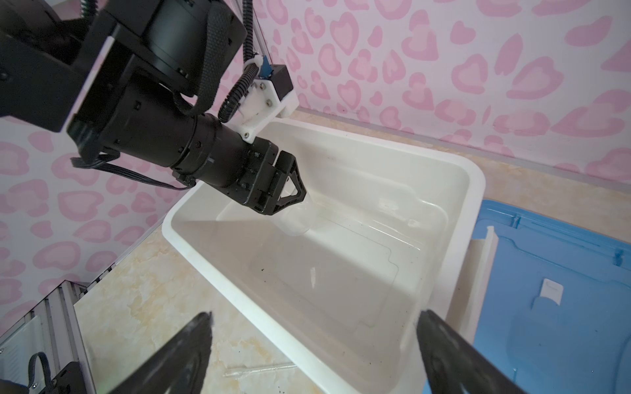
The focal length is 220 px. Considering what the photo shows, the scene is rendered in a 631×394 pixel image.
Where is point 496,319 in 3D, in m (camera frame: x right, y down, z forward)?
(0.232, 0.145, 0.280)

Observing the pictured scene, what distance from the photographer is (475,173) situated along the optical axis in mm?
218

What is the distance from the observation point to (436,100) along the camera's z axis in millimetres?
456

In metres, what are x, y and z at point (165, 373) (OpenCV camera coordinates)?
(-0.044, 0.049, 0.066)

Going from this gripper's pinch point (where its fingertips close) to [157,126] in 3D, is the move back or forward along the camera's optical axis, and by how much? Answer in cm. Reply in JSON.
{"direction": "forward", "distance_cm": 6.1}

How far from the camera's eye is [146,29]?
13.3 cm

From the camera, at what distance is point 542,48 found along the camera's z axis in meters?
0.32

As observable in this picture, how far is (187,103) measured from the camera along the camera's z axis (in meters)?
0.17

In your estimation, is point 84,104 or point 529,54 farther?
point 529,54

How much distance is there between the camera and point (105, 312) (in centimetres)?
44.1

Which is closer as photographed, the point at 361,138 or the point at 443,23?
the point at 361,138

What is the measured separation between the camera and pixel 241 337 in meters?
0.35

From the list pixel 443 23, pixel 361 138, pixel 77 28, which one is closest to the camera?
pixel 77 28

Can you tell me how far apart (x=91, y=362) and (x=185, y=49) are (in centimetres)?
53.5

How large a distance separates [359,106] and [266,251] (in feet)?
1.38

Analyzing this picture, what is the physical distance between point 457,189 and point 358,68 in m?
0.40

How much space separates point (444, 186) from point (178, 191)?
0.67 metres

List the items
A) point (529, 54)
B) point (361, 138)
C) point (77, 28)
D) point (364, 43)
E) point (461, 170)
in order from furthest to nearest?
point (364, 43) > point (529, 54) > point (361, 138) > point (461, 170) > point (77, 28)

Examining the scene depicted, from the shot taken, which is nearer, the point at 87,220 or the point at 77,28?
the point at 77,28

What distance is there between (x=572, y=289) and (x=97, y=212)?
87.6 centimetres

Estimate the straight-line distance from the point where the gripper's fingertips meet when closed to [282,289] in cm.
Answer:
30.1

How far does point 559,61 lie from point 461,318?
0.39 meters

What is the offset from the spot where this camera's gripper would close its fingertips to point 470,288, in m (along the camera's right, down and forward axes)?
(0.117, 0.013, 0.070)

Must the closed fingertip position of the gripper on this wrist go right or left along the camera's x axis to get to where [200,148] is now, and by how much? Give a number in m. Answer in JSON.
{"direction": "left", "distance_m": 0.093}

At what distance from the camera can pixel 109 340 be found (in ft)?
1.32

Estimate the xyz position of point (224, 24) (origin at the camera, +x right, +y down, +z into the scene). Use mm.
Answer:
(-57, -105, 142)

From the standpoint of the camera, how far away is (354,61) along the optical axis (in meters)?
0.52
